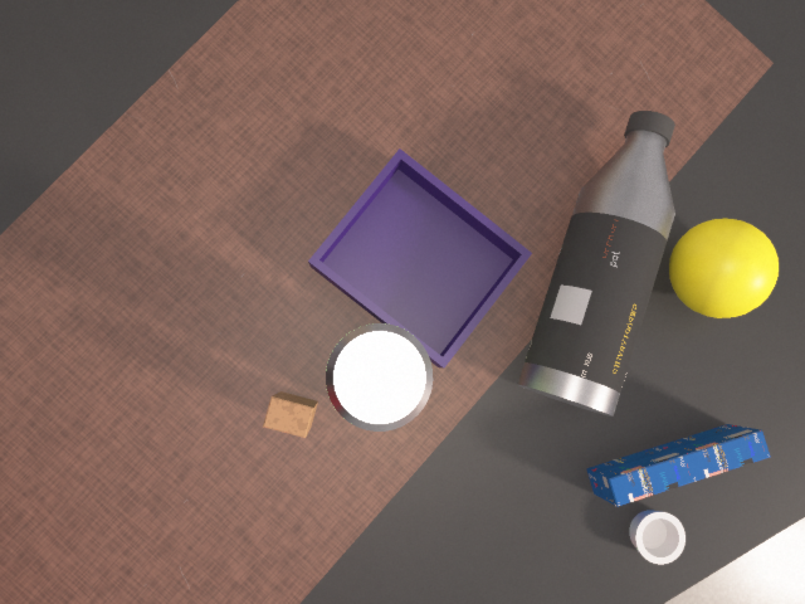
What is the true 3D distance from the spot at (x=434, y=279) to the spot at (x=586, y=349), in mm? roughly 113 millimetres
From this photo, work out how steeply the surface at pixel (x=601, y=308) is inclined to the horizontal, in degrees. roughly 9 deg
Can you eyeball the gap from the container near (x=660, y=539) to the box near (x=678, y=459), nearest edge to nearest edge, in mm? roughly 19 millimetres
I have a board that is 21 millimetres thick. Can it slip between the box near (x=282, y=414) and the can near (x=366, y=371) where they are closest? no
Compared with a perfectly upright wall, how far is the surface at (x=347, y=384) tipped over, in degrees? roughly 90 deg
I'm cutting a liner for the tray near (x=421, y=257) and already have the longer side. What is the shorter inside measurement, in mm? roughly 85 millimetres
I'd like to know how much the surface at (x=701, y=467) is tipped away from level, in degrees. roughly 0 deg
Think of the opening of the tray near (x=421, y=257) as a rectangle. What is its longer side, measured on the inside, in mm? roughly 101 millimetres
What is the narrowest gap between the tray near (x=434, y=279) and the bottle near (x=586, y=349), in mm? roughly 18 millimetres
